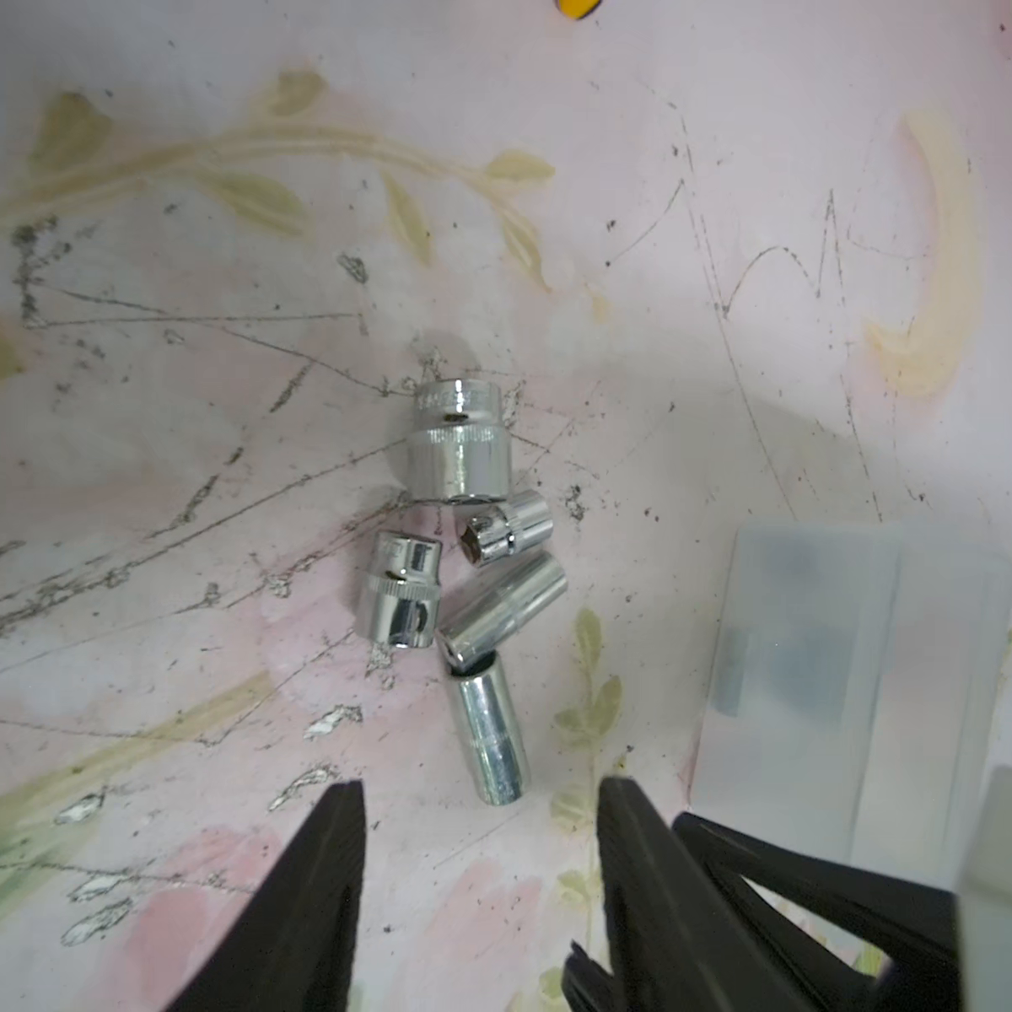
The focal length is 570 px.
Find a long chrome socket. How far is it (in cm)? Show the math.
Pixel: (528, 584)
Edges: (445, 650), (555, 559)
Apparent size = √((555 − 445)² + (650 − 559)²) = 143 px
Physical size ≈ 4.8 cm
Distance = focal length × physical size / apparent size = 570 × 4.8 / 143 = 19.1 cm
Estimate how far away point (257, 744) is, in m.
0.166
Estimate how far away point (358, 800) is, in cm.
9.1
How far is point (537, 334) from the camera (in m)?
0.204
